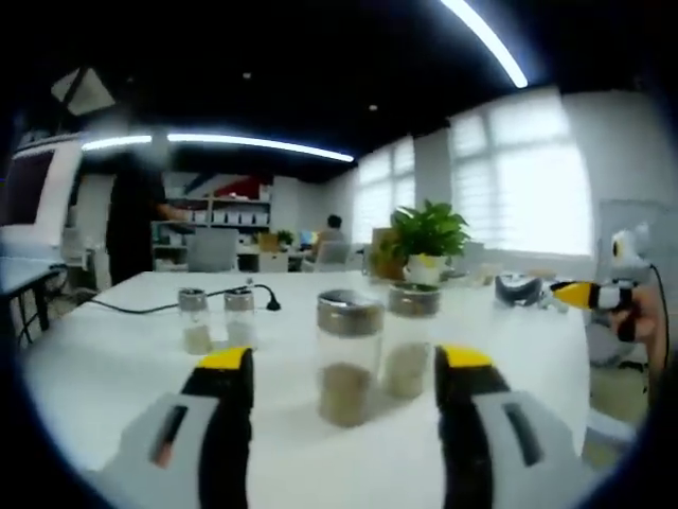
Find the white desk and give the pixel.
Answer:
[127,350]

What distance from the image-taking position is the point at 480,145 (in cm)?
205.0

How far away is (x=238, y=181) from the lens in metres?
4.681

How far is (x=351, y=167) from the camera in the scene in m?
4.633

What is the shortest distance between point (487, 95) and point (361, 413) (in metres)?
3.035

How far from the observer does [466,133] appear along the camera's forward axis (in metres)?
2.188

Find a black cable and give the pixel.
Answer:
(159, 305)

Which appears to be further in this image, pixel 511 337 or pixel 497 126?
pixel 497 126

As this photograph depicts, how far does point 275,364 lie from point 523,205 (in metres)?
2.444

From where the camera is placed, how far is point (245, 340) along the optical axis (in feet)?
0.910

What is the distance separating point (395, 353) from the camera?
0.203 meters

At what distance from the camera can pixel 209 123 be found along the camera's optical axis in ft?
8.308

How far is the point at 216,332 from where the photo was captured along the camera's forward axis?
32.6 cm

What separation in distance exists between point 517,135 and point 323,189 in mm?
4903

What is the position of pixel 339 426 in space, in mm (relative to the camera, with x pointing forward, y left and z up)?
(155, 5, -159)

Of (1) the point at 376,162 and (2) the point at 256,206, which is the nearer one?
(1) the point at 376,162

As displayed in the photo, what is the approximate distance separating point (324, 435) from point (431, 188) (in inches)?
120.46

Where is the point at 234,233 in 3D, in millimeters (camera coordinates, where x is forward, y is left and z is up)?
(1644, 905, 149)

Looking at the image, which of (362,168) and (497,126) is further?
(362,168)
